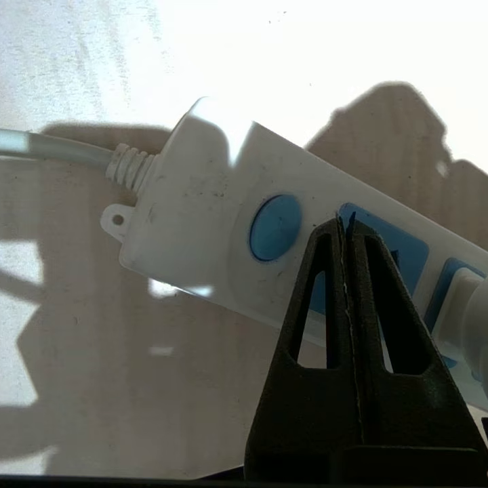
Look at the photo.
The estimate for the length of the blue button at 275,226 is 2.3 cm.
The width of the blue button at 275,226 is 1.5 cm.
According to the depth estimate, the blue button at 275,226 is 14.5 cm from the camera.
